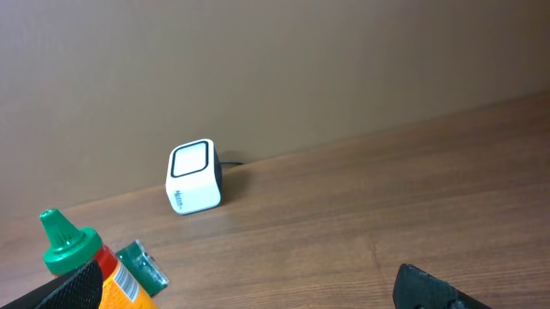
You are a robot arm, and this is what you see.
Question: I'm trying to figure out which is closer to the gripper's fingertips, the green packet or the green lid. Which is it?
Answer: The green lid.

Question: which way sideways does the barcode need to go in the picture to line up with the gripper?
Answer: Right.

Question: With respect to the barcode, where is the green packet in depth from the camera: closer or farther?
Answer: Farther.

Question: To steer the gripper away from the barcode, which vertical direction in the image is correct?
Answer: Up.

